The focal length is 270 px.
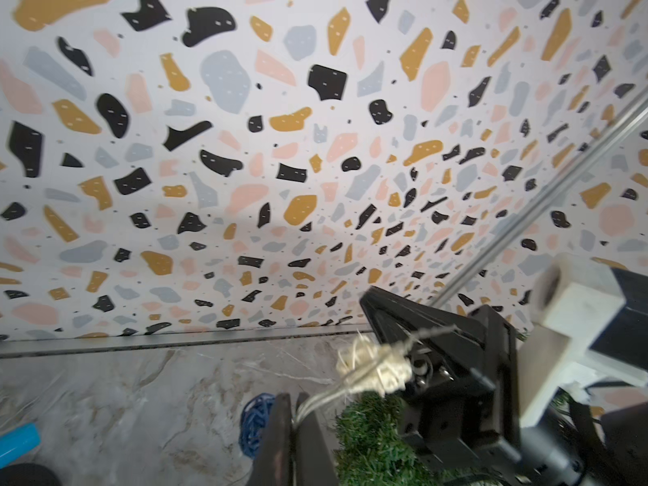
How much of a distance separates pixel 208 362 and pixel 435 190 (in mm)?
575

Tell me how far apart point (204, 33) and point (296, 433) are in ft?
1.078

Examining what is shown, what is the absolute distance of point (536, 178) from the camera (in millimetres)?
717

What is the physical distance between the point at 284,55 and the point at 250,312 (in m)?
0.479

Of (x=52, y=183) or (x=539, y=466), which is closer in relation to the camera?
(x=539, y=466)

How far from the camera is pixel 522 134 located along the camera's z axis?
58.5 centimetres

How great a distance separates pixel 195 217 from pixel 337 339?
50.9cm

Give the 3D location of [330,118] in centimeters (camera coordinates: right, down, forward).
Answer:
(0.7, -16.2, 39.0)

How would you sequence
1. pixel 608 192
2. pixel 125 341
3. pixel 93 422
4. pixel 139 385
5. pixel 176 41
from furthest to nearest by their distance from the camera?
pixel 608 192
pixel 125 341
pixel 139 385
pixel 93 422
pixel 176 41

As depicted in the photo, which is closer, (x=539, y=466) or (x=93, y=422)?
(x=539, y=466)

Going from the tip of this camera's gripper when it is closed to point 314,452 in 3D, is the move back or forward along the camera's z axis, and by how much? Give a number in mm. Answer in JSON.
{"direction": "back", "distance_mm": 29}

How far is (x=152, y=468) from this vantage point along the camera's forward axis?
37.8 cm

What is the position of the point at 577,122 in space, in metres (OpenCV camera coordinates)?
(0.518, -0.233, 0.630)

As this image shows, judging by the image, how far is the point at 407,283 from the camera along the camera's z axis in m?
0.834

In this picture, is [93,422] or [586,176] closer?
[93,422]

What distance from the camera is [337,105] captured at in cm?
38.2

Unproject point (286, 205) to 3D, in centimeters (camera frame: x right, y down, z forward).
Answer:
(-6.6, -5.8, 45.4)

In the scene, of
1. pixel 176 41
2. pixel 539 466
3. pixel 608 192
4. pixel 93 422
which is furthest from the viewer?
pixel 608 192

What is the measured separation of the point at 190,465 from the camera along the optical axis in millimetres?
404

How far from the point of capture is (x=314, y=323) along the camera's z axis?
30.45 inches

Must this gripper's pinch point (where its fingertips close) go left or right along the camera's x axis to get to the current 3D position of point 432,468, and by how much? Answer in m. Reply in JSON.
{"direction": "right", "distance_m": 0.076}

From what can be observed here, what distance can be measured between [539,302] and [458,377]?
0.056m

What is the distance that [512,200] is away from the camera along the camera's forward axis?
0.739m

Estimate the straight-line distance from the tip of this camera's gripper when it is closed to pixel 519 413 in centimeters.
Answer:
13.7

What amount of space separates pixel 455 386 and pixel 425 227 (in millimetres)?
547

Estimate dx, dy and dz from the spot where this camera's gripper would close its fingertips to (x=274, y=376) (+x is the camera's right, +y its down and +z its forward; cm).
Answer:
(-10.2, 22.1, 48.8)

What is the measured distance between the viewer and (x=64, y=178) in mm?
280
